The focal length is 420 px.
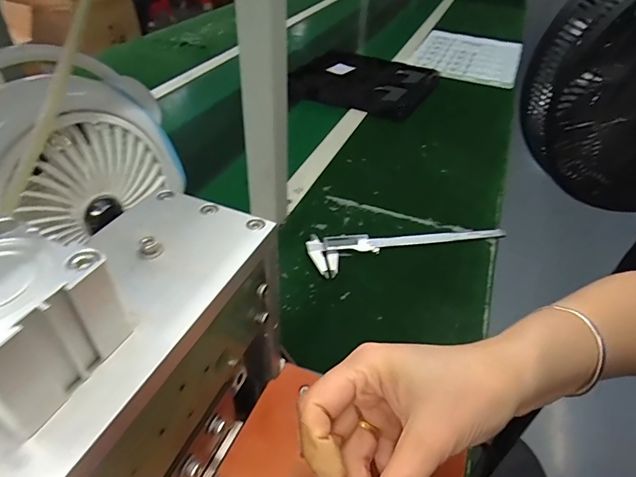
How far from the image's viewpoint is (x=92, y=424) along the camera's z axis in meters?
0.15

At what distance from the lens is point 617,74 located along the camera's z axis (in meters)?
0.57

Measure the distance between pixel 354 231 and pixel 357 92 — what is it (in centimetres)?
49.9

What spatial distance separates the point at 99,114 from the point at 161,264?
0.783 ft

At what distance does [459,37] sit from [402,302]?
105.6cm

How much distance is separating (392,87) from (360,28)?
5.033 feet

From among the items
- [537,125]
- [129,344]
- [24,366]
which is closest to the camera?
[24,366]

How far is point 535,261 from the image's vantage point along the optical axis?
0.72 metres

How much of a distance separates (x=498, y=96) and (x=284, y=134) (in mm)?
791

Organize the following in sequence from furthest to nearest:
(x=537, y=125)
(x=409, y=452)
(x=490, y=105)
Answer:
(x=490, y=105), (x=537, y=125), (x=409, y=452)

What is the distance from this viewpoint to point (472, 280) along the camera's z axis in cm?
54.3

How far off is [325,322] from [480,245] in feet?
0.85

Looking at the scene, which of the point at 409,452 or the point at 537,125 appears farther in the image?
the point at 537,125

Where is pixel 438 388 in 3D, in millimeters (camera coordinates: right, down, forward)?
(59, 73, 207)

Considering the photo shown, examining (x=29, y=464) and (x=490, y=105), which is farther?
(x=490, y=105)

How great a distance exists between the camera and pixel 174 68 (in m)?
1.05

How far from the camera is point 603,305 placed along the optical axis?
0.963 ft

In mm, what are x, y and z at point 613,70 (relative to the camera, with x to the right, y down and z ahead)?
(389, -220, 556)

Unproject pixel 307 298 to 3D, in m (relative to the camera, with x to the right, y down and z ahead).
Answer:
(-0.013, 0.073, 0.515)

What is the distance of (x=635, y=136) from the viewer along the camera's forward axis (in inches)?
20.94

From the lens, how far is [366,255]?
1.851 feet

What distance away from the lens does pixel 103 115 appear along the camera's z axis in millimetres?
376

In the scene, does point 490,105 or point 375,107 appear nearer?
point 375,107
